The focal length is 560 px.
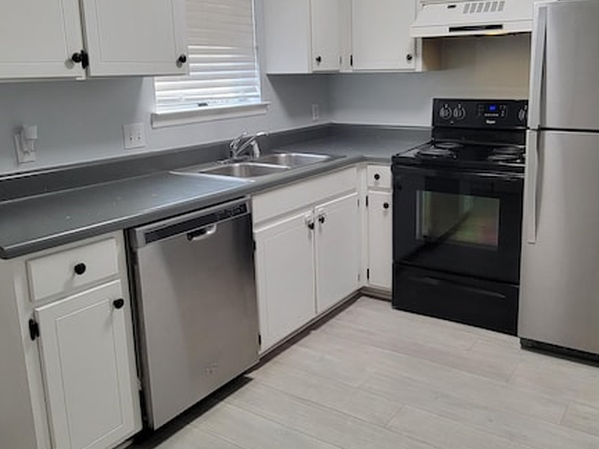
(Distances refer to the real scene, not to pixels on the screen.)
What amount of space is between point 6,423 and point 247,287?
1007 mm

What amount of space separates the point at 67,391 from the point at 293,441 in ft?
2.77

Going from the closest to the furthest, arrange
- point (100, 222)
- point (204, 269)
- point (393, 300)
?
1. point (100, 222)
2. point (204, 269)
3. point (393, 300)

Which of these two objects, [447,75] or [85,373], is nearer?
[85,373]

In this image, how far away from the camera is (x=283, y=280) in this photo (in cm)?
284

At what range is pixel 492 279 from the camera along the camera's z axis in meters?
2.94

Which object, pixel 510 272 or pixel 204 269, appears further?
pixel 510 272

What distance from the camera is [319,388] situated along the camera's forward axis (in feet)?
8.49

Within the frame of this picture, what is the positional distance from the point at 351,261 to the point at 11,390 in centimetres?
192

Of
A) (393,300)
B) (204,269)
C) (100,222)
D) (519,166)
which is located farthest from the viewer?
(393,300)

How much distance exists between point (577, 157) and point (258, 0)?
2062 mm

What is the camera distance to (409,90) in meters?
3.69

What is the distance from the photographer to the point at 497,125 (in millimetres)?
3300

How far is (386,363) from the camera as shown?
276cm

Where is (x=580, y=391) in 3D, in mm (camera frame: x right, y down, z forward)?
(1253, 746, 2443)

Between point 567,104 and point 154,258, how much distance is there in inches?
74.3

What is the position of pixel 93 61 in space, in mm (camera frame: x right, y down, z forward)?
(-773, -618, 2169)

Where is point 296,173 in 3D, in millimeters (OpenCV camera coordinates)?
(-14, -252, 2779)

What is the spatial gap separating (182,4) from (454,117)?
1.82 metres

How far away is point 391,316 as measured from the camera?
3.28 meters

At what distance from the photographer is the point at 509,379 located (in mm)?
2568

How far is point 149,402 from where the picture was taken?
87.4 inches
